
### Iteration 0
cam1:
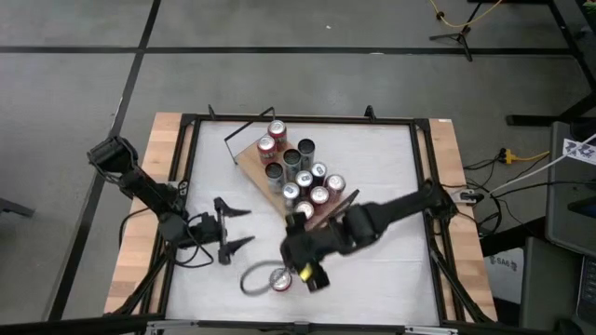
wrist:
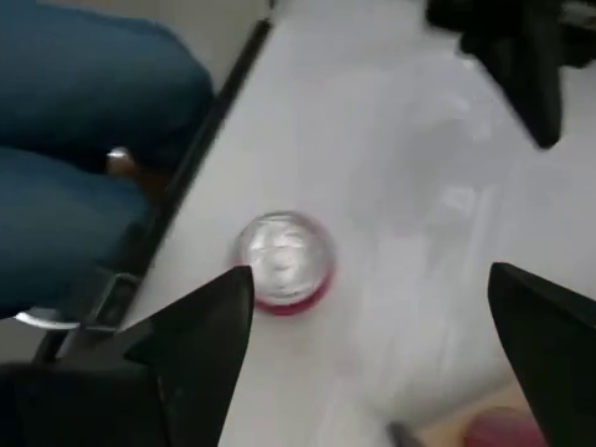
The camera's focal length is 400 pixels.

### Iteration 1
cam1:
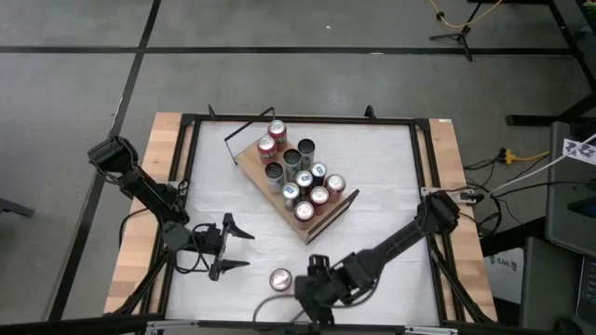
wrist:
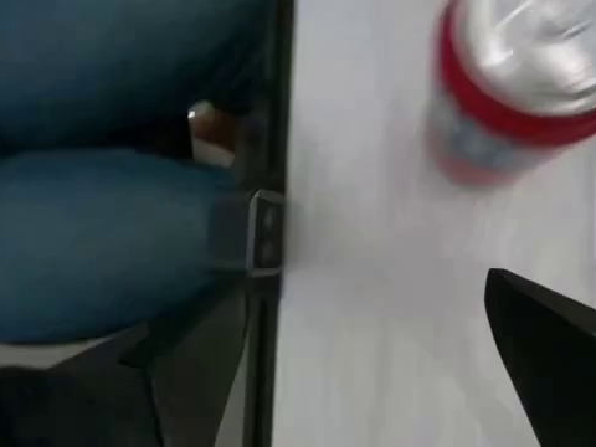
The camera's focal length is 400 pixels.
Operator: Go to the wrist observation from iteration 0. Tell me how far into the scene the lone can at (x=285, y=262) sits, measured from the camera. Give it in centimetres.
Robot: 23.9
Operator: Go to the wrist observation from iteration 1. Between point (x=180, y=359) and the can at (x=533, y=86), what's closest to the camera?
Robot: point (x=180, y=359)
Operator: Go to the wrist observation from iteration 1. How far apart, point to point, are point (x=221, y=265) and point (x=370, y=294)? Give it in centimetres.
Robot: 9.0
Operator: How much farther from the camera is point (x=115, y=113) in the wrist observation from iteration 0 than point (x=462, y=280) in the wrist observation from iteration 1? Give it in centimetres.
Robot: 19.4
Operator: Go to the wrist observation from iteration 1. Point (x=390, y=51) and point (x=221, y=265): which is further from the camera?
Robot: point (x=390, y=51)
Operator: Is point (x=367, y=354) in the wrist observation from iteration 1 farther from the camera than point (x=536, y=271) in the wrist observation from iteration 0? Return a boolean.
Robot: False
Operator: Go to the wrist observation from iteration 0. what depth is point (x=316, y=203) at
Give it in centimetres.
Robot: 37.2
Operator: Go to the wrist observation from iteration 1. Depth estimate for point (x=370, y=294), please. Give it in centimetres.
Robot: 23.7
